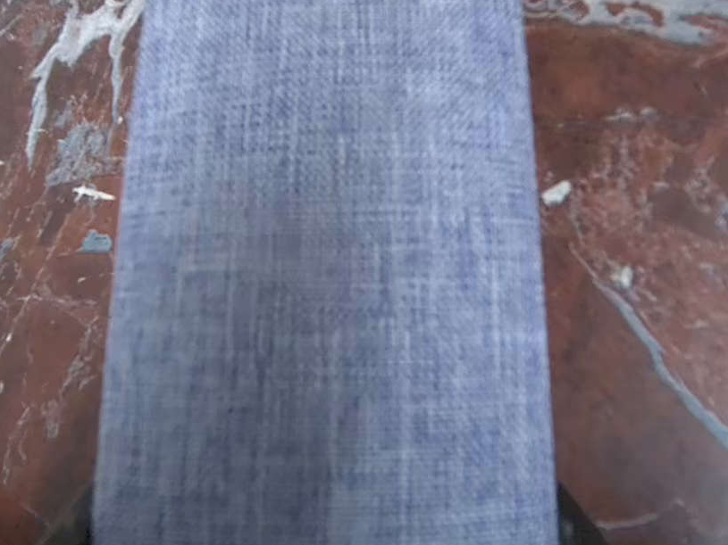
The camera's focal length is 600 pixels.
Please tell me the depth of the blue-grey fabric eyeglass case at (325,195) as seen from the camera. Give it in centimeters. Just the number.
8.2

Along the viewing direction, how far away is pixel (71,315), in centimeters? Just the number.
14.0

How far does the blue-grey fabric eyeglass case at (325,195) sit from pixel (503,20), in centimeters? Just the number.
4.0

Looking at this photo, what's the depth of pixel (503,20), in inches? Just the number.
3.6

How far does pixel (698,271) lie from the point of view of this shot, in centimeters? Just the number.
10.4

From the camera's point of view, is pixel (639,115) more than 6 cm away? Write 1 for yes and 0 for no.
1

